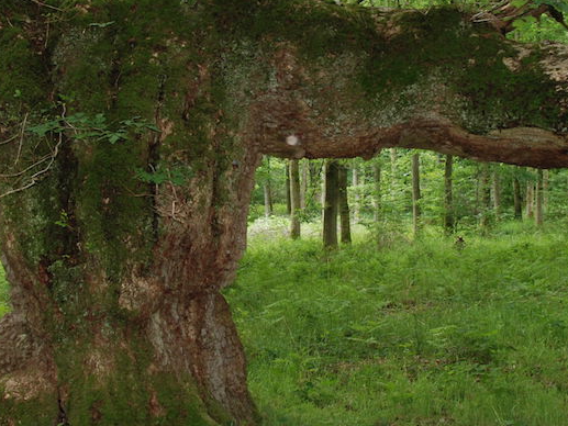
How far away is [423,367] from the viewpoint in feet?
26.9

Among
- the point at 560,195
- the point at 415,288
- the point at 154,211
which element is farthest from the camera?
the point at 560,195

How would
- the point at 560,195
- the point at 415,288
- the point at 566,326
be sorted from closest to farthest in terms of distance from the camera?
the point at 566,326
the point at 415,288
the point at 560,195

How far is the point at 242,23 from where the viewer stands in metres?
6.08

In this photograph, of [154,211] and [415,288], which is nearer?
[154,211]

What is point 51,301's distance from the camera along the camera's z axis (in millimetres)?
5977

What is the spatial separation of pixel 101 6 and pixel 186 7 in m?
0.71

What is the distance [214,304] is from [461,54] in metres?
2.77

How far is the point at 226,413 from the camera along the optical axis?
624 centimetres

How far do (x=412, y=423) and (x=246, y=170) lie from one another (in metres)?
2.52

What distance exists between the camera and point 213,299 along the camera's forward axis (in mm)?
6347

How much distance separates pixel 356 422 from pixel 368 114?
8.32ft

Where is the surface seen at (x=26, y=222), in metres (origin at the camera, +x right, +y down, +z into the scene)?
(-1.90, 0.05, 5.96)

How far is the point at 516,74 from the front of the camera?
5.83m

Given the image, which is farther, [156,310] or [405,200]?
[405,200]

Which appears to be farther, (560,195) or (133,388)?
(560,195)

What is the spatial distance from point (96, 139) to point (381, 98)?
7.09 ft

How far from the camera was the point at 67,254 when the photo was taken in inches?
235

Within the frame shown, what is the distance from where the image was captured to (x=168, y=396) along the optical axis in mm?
5890

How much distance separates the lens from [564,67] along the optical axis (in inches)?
226

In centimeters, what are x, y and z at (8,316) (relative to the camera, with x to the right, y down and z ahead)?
(-212, 78, 632)

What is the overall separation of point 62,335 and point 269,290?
6648mm

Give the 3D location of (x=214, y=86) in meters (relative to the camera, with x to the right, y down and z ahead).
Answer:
(-0.53, -0.99, 6.00)
